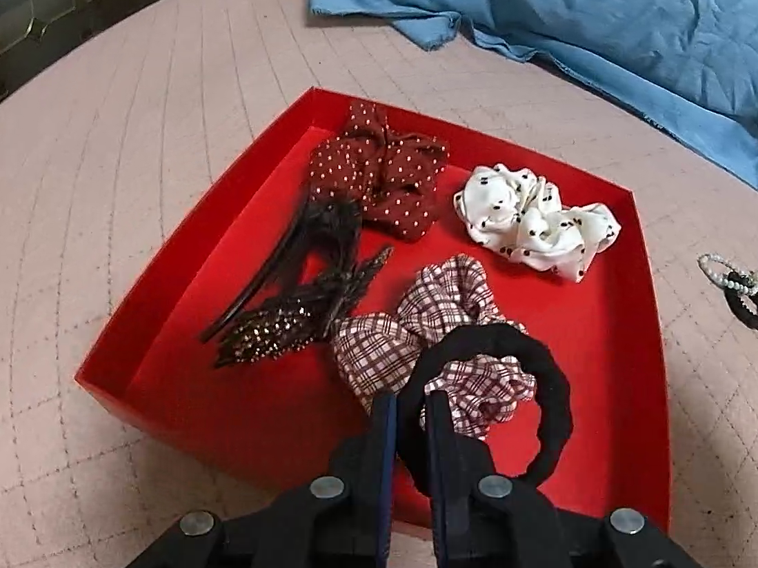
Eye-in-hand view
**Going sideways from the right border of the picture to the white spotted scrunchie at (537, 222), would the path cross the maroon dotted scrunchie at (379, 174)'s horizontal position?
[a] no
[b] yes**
a

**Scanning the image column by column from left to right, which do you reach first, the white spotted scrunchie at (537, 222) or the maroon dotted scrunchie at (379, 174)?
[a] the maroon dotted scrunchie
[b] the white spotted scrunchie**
a

